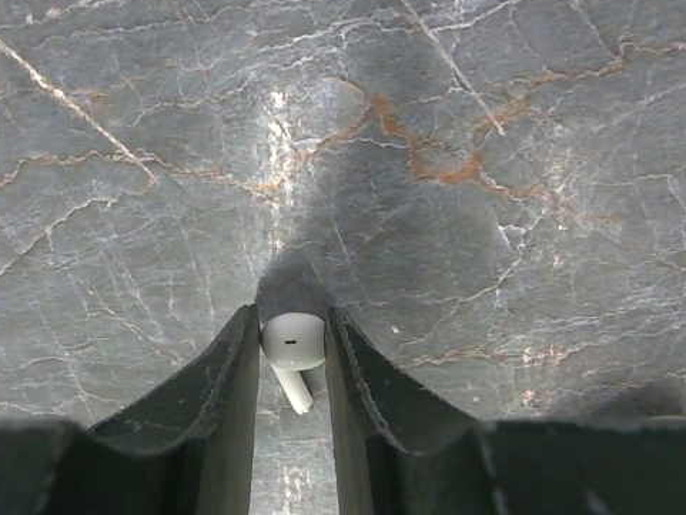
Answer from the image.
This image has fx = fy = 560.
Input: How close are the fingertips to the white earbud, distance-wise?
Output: 0.004 m
